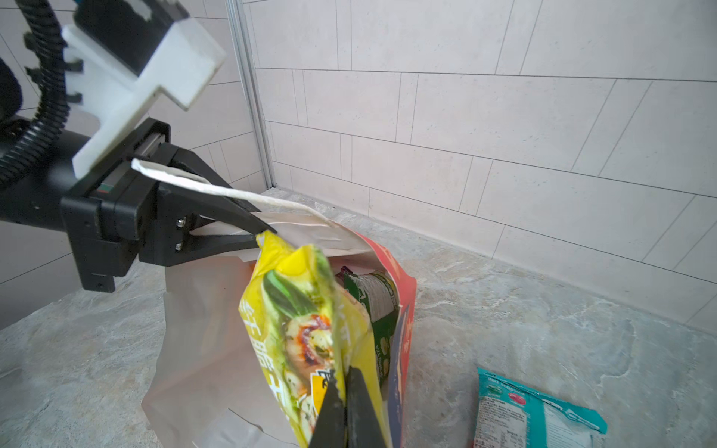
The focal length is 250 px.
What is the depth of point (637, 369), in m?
0.368
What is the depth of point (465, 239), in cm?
60.6
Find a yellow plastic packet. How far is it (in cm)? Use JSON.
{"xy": [314, 321], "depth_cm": 9.3}
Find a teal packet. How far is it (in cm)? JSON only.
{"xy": [524, 419], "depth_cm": 29.7}
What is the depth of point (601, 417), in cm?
29.9
